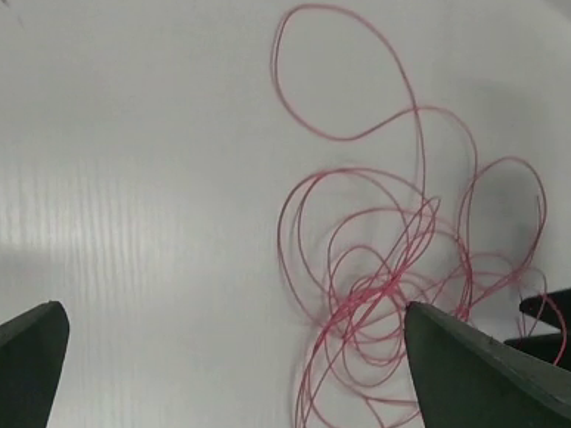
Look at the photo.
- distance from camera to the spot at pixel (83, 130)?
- 27 centimetres
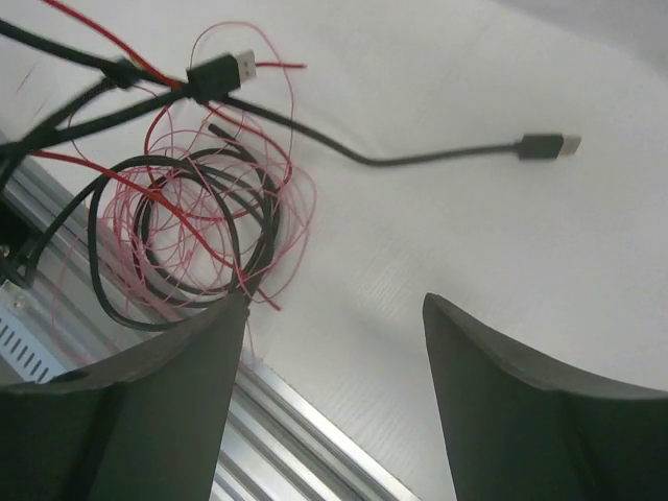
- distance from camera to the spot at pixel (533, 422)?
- 7 centimetres
